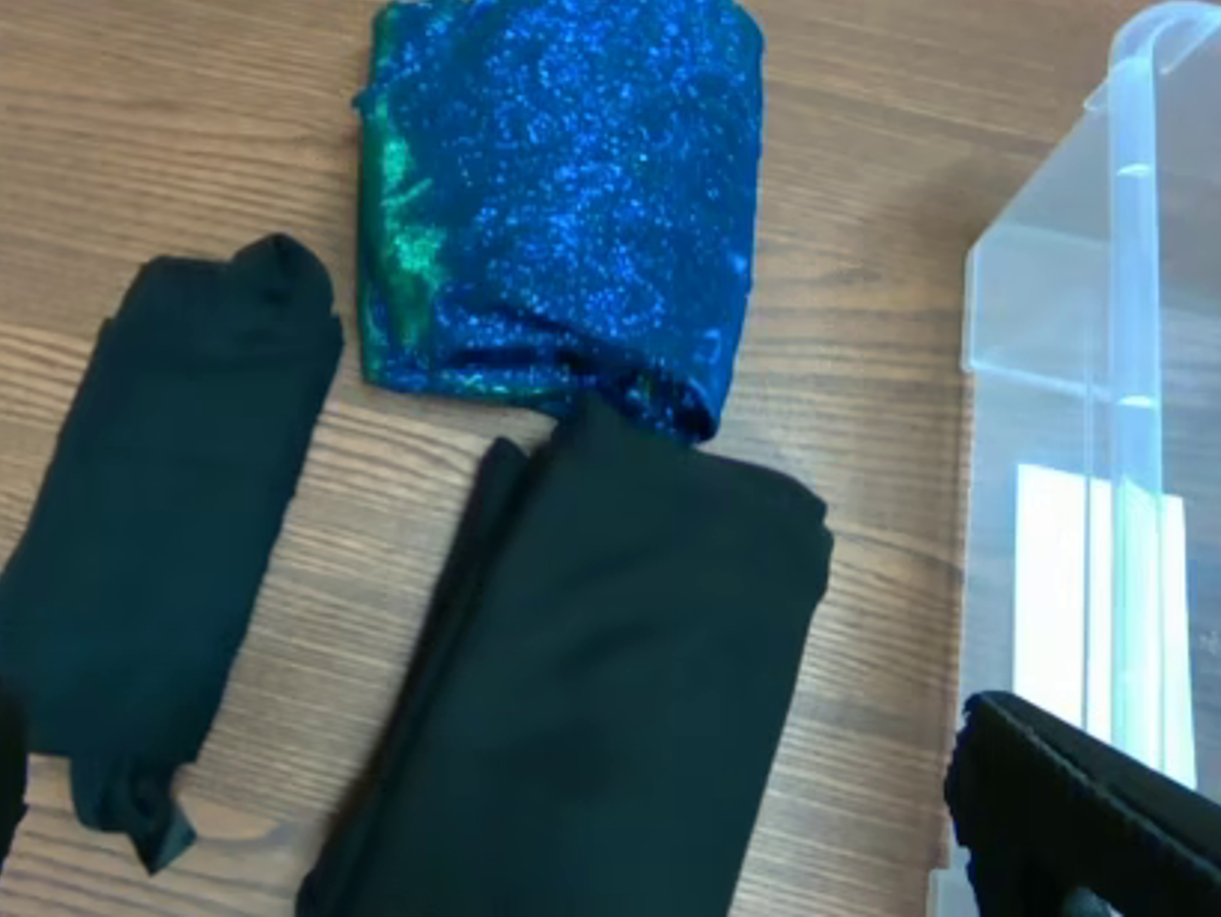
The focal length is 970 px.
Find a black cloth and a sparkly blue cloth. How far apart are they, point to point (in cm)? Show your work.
Black cloth: pixel (114, 614), depth ≈ 35.1 cm
Sparkly blue cloth: pixel (558, 108), depth ≈ 37.8 cm
Difference in the image plane ≈ 25.2 cm
Depth difference = 37.8 - 35.1 = 2.7 cm
Straight-line distance = sqrt(difference in the image plane^2 + depth difference^2) = sqrt(25.2^2 + 2.7^2) = 25.3 cm
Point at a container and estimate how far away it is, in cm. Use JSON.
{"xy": [1201, 272], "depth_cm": 42.7}
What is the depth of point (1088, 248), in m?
0.335
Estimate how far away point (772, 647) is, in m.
0.340
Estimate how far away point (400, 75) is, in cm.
39.8
